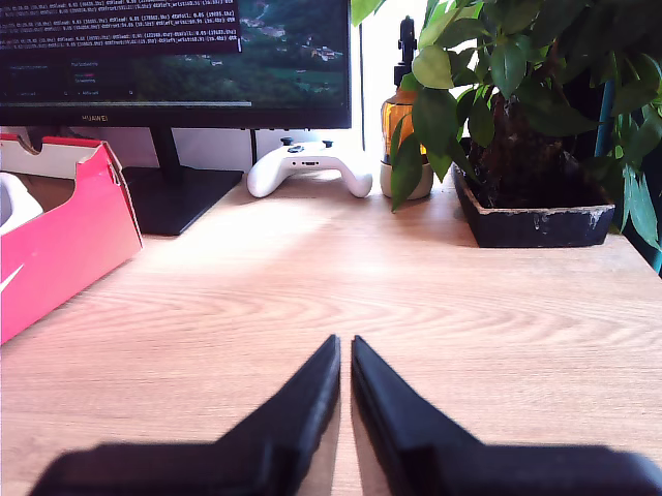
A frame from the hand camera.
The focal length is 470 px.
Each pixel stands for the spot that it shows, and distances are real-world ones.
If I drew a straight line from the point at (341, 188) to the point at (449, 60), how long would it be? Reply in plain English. Between the point at (341, 188) and the point at (449, 60), the distance is 234 millimeters.
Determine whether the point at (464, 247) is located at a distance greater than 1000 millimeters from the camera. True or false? False
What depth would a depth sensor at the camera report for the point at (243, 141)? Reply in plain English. From the viewpoint of this photo, the point at (243, 141) is 651 millimeters away.
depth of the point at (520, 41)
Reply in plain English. Measured from the camera, the point at (520, 41) is 361 millimeters away.
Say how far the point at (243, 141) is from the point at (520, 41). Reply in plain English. The actual distance between the point at (243, 141) and the point at (520, 41) is close to 396 millimeters.
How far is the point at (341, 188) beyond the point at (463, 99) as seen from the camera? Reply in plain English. Measured from the camera, the point at (341, 188) sits behind the point at (463, 99) by 164 millimeters.
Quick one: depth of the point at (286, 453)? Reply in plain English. The camera sees the point at (286, 453) at a depth of 65 millimeters.
